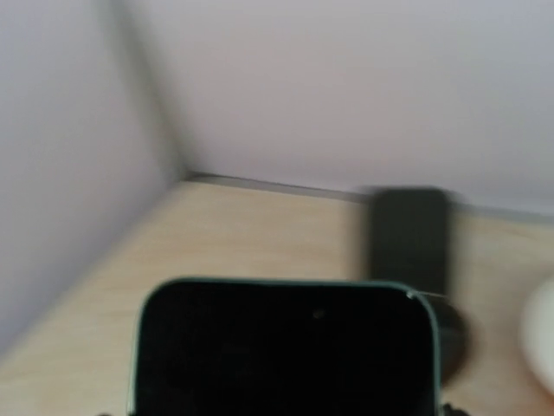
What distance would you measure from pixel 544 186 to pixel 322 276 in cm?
23.6

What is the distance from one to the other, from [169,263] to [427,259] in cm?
32.2

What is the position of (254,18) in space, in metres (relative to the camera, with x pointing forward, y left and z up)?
(0.450, 0.020, 0.202)

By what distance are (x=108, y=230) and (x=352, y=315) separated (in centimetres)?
57.6

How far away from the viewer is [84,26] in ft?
1.75

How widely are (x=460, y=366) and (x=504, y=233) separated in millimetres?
153

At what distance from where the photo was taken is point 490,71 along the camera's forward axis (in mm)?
358

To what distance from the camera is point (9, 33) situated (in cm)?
45.3

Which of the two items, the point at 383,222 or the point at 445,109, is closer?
the point at 383,222

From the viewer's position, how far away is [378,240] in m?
0.27

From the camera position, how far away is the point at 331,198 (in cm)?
52.4

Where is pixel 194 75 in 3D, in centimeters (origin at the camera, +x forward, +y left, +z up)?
(54.4, 10.0, 16.8)

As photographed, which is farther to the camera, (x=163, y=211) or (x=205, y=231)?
(x=163, y=211)

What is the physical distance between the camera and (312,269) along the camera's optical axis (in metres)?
0.43

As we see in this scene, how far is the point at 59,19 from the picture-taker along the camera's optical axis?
502mm

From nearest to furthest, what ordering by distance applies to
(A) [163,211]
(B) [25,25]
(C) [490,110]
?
(C) [490,110]
(B) [25,25]
(A) [163,211]

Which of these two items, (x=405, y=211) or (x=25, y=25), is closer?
(x=405, y=211)

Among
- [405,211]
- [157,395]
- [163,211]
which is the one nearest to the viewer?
[157,395]

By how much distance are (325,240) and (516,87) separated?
237mm

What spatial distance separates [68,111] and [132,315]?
28.1 centimetres

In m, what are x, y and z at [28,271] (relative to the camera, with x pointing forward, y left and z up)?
(0.517, 0.311, -0.081)

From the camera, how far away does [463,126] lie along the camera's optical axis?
40.3 cm

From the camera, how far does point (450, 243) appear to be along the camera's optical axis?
258 mm
